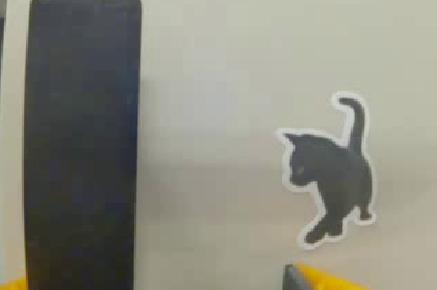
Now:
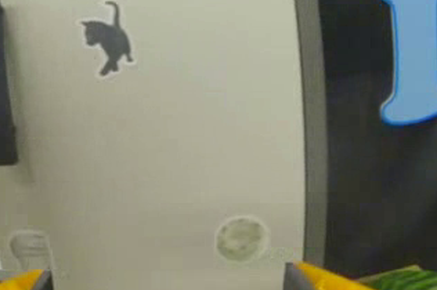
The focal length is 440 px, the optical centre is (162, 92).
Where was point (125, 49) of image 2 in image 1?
[352, 185]
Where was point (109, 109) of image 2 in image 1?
out of view
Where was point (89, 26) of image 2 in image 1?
[293, 135]
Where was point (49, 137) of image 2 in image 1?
out of view
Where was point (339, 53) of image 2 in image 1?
out of view
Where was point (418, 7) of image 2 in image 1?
out of view
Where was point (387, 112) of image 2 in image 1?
out of view
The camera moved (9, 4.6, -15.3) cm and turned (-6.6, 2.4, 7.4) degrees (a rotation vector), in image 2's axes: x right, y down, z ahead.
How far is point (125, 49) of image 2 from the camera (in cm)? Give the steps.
In image 1: (352, 185)
Lens distortion: too large to triangulate
Depth ≈ 30.1 cm
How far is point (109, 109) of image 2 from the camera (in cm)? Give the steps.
In image 1: out of view, so can't triangulate
Depth ≈ 30.5 cm
